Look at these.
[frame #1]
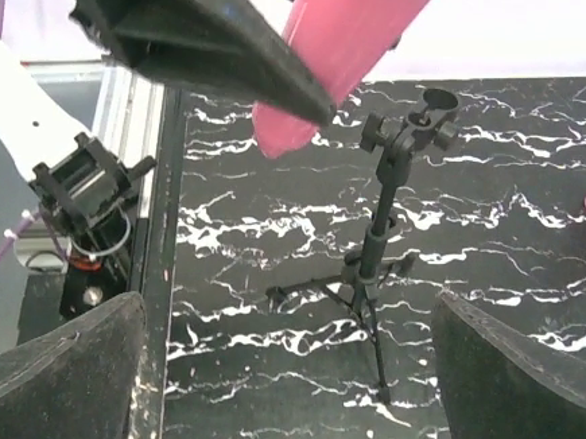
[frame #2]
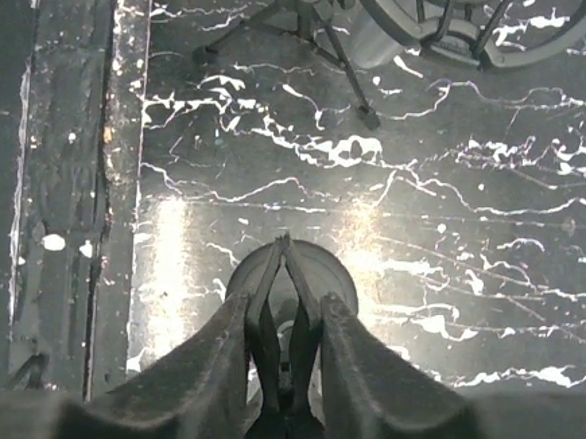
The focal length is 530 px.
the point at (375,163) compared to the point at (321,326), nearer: the point at (321,326)
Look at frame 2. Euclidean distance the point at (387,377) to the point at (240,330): 0.041 metres
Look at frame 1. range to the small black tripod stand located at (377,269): 0.460 metres
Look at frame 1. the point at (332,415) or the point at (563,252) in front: the point at (332,415)
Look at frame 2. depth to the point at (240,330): 0.117 metres
